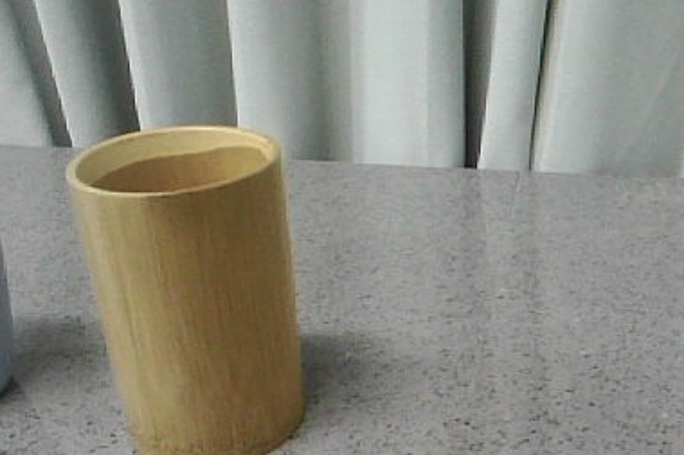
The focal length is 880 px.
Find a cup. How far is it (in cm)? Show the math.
Pixel: (180, 205)
Endpoints: (101, 318), (292, 273)
Size in the image = √((292 - 101)² + (318 - 273)²) = 196 px
Actual size ≈ 7.8 cm
Depth = focal length × actual size / size in the image = 880 × 7.8 / 196 = 35.0 cm
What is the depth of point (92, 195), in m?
0.323
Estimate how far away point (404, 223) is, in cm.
61.0
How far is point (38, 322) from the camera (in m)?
0.496
